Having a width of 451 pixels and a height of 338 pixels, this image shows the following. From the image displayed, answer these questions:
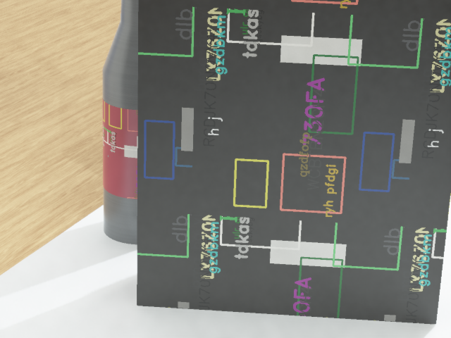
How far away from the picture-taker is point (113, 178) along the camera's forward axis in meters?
0.949

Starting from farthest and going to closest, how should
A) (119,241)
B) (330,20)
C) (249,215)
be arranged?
(119,241) → (249,215) → (330,20)

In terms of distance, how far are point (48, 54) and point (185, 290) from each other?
3.089 meters

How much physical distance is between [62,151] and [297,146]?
2.313 m

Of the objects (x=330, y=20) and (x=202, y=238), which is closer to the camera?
(x=330, y=20)

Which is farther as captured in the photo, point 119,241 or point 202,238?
point 119,241

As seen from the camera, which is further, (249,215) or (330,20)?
(249,215)

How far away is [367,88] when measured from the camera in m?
0.794

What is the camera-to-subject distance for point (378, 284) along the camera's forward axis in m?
0.848

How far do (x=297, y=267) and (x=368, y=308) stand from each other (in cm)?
6.0

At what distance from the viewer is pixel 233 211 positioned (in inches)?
32.85

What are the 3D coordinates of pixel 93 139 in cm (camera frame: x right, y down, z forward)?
(-35.1, -7.9, 317.0)

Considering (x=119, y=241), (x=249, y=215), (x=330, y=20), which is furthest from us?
(x=119, y=241)

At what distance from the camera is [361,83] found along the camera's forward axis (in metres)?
0.793

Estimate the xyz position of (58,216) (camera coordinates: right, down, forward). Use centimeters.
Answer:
(-37.8, 10.8, 270.7)

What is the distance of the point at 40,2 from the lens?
448.2 centimetres

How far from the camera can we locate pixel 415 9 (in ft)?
2.532

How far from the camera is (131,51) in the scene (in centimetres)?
91.1

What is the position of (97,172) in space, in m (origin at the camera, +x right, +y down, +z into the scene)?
(-0.316, 0.010, 2.954)

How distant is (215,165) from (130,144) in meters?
0.129

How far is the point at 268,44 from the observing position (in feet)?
2.583

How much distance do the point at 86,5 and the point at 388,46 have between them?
3.764m

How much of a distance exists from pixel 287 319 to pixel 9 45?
3224mm
